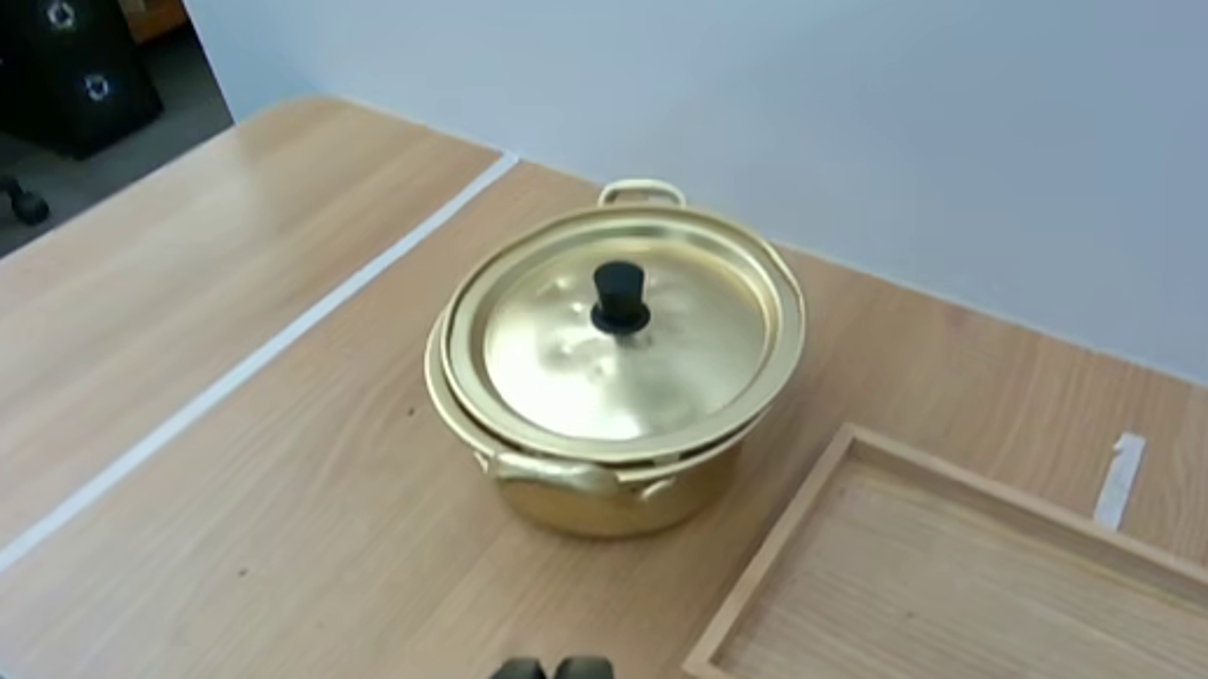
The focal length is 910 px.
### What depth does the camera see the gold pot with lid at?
401 millimeters

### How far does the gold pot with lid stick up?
102 millimeters

